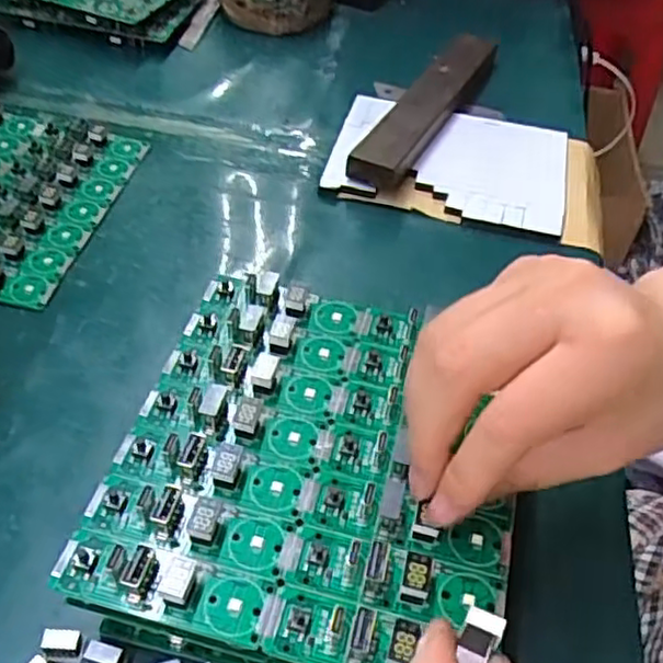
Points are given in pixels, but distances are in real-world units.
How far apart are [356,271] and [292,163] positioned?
0.329 feet

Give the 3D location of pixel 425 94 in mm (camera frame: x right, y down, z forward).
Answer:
(62, -156, 487)

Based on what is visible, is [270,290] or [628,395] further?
[270,290]

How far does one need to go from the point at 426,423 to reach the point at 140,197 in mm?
258

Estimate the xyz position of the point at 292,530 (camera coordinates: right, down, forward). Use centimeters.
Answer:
(-1.3, 6.6, 23.7)

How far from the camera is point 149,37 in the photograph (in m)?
0.522

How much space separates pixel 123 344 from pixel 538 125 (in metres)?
0.315

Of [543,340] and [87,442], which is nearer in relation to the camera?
[543,340]

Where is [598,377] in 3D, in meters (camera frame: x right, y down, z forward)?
(0.075, 0.013, 0.206)

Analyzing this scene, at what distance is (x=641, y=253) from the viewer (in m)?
1.161

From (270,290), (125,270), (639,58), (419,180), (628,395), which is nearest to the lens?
(628,395)

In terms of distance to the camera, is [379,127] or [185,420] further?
[379,127]

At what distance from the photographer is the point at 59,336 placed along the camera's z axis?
0.341m

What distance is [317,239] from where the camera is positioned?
40.6 cm

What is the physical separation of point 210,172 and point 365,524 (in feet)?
0.879

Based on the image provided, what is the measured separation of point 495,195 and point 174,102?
8.66 inches

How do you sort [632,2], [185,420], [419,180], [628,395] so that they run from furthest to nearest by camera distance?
[632,2] > [419,180] > [185,420] > [628,395]

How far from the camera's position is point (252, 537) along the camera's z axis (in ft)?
0.765

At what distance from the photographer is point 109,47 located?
1.733ft

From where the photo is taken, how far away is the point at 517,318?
218 mm

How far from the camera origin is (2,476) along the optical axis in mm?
289

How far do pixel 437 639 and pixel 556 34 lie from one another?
0.570 m

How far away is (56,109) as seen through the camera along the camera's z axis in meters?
0.469
